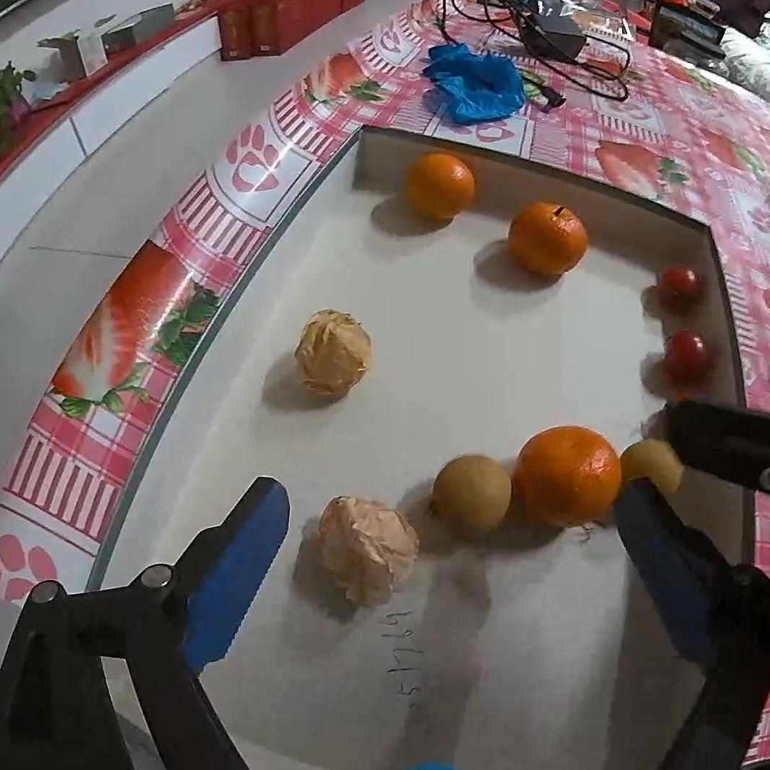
Q1. Can you see whether the blue cloth @ column 481, row 88 or the small red tomato @ column 686, row 353 is farther from the camera?
A1. the blue cloth

Q2. How wide is the round brown fruit @ column 472, row 487 where the fingers would close on it?
A2. 2.5 centimetres

Q3. Between the small red tomato @ column 686, row 353 and the white tray @ column 553, row 686, how far is it?
A3. 14.7 centimetres

